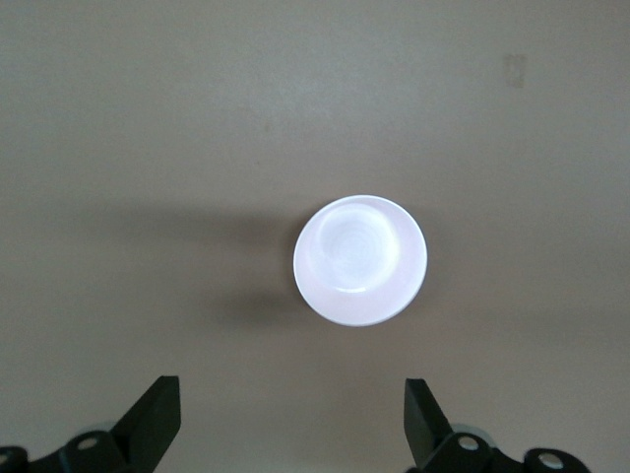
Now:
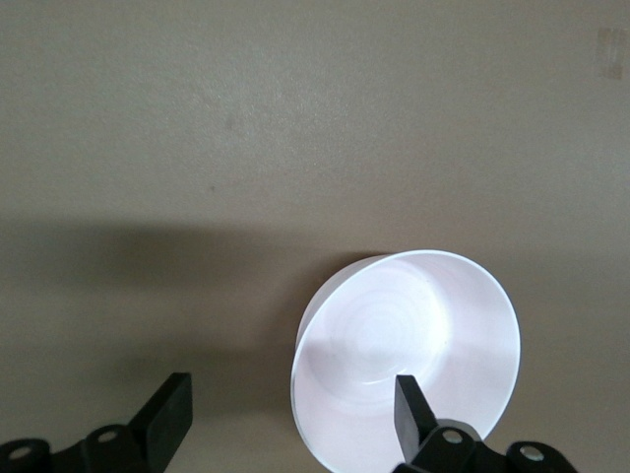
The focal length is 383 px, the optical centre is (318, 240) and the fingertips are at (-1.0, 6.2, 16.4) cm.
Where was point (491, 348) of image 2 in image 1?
[414, 259]
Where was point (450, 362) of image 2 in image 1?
[398, 267]
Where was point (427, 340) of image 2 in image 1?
[385, 254]
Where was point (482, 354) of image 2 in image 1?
[411, 262]
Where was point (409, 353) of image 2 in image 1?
[373, 261]
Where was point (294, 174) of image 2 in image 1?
[302, 155]
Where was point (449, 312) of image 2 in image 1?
[397, 237]
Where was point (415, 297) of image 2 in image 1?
[376, 227]
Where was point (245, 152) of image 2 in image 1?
[275, 142]
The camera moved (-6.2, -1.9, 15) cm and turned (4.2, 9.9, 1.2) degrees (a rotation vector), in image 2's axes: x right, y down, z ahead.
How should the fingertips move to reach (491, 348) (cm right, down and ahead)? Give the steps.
Same point in image 1: (414, 259)
Lens distortion: small
Without the rotation = (414, 259) rotated by (-4.2, -9.9, -1.2) degrees = (347, 285)
Parallax in x = 347 - 491 = -144 px
Pixels from centre = 347 - 318 = 29 px
Depth = (focal length * move right - pixels from centre * move ahead) / parallax = (383 * (-6.2) - 29 * 15) / (-144) = (-2374.6 - 435) / (-144) = -2809.6 / (-144) = 19.5 cm
Right of the camera = (x - centre x) * depth / focal length = (491 - 318) * 19.5 / 383 = 8.8 cm
Down from the camera = (y - centre y) * depth / focal length = (348 - 240) * 19.5 / 383 = 5.5 cm
From the fingertips = (right, down, depth) - fingertips = (8.8, 5.5, 19.5) - (-1.0, 6.2, 16.4) = (9.8, -0.7, 3.1) cm
Between the fingers? no
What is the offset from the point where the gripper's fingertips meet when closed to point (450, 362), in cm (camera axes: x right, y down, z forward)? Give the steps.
Same point in image 1: (398, 267)
Lens distortion: small
Without the rotation = (398, 267) rotated by (-4.2, -9.9, -1.2) degrees = (332, 294)
Parallax in x = 332 - 450 = -118 px
Pixels from centre = 332 - 318 = 14 px
Depth = (focal length * move right - pixels from centre * move ahead) / parallax = (383 * (-6.2) - 14 * 15) / (-118) = (-2374.6 - 210) / (-118) = -2584.6 / (-118) = 21.9 cm
Right of the camera = (x - centre x) * depth / focal length = (450 - 318) * 21.9 / 383 = 7.5 cm
Down from the camera = (y - centre y) * depth / focal length = (362 - 240) * 21.9 / 383 = 7.0 cm
From the fingertips = (right, down, depth) - fingertips = (7.5, 7.0, 21.9) - (-1.0, 6.2, 16.4) = (8.5, 0.8, 5.5) cm
Between the fingers? no
